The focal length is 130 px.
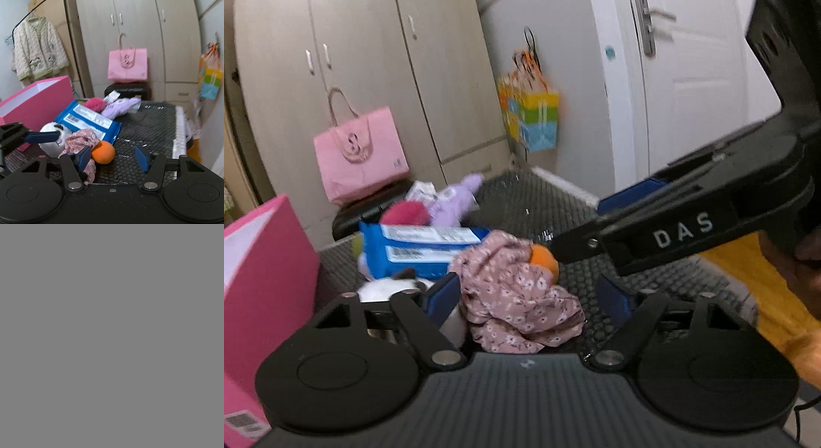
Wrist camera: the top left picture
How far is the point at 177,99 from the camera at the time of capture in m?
1.098

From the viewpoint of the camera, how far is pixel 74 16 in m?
1.115

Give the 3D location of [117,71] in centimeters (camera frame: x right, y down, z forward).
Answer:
(4.2, -32.6, 99.9)

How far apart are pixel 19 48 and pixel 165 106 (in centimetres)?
120.8

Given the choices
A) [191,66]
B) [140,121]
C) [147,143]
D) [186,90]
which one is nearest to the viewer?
[147,143]

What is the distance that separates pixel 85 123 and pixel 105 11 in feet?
3.605

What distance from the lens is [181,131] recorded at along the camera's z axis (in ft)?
0.877

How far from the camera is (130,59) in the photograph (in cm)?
95.1

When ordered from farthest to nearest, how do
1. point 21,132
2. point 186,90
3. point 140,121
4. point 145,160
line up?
point 186,90, point 140,121, point 21,132, point 145,160

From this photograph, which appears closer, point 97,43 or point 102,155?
point 102,155

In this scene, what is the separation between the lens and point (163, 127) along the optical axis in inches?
11.12

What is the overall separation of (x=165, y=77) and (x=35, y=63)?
118.2cm

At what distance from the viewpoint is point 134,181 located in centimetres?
17.3

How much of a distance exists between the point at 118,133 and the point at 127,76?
0.771 metres

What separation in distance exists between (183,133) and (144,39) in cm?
94.3

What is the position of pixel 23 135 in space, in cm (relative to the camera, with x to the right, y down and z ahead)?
(-11.9, 3.0, 14.0)

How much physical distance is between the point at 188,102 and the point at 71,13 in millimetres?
1554

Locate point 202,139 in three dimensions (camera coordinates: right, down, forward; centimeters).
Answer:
(78.2, 22.6, 89.3)

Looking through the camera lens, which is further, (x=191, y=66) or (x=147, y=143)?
(x=191, y=66)

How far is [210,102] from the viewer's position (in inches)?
30.10

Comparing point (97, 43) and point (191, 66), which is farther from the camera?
point (97, 43)

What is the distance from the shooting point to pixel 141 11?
2.643ft

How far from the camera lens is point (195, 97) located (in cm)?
102.6
